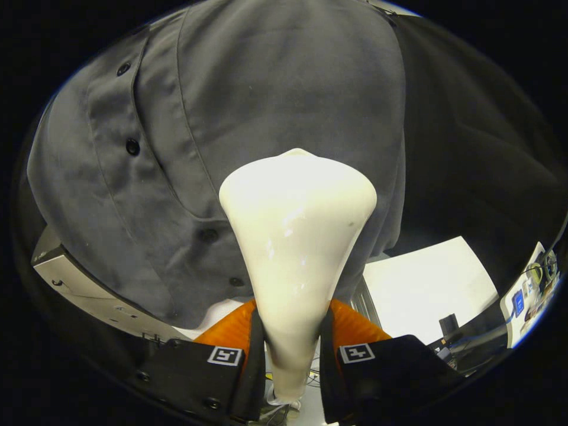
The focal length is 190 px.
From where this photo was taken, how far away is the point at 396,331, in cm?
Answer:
35.8 cm.
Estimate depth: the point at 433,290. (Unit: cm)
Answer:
That's 43.2 cm.
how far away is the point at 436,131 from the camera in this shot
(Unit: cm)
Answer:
Approximately 58.4 cm.
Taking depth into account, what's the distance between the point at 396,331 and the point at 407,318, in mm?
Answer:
Around 59 mm.
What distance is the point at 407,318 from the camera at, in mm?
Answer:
383 mm.
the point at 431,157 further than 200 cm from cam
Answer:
nope
